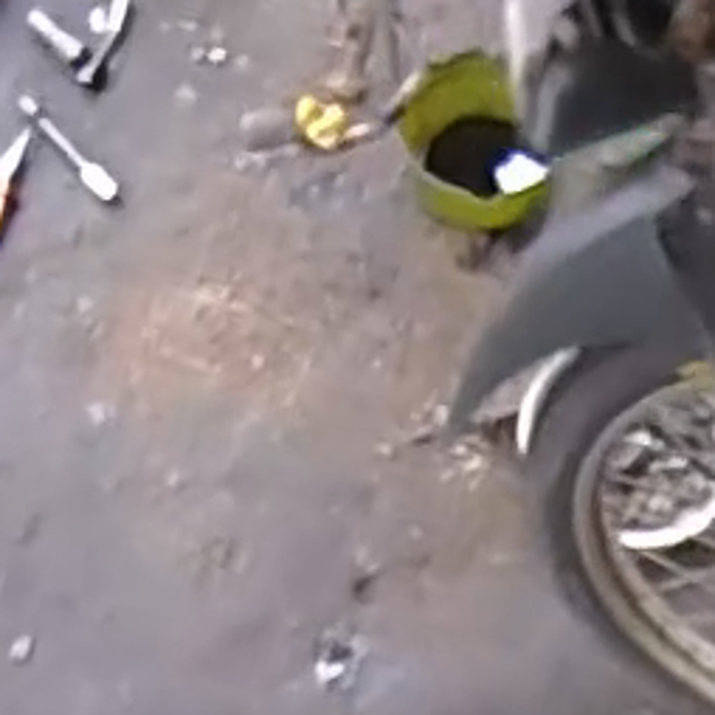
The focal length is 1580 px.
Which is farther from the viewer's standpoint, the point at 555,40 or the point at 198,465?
the point at 198,465

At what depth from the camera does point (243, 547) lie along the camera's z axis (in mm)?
1494

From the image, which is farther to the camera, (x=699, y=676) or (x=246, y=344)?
(x=246, y=344)

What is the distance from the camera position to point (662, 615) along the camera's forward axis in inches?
51.33

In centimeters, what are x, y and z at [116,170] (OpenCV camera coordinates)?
(-25.1, -19.7, 167.4)

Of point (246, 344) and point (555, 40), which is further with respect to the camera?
point (246, 344)

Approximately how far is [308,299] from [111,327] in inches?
7.78

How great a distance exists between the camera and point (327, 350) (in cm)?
157.3

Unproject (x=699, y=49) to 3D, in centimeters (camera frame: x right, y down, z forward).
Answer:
(17.2, -15.6, 77.9)

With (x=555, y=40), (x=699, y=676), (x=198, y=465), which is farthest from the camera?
(x=198, y=465)

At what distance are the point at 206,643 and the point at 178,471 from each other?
0.17 meters

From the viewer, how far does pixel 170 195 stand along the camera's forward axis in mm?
1671

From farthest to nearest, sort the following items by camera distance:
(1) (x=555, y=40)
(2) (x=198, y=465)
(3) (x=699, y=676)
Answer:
(2) (x=198, y=465), (3) (x=699, y=676), (1) (x=555, y=40)

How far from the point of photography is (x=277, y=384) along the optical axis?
1565 millimetres

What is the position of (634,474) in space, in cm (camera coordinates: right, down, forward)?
(26.2, 11.1, 147.9)

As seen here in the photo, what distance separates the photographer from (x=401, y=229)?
1610 millimetres

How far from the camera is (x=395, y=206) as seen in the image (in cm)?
161.8

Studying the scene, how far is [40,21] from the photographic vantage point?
5.748 ft

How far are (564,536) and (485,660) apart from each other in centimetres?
20.7

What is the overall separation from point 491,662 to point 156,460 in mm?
380

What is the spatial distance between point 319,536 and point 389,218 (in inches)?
13.44

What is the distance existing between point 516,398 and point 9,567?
19.54 inches

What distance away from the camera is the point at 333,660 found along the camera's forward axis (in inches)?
56.22
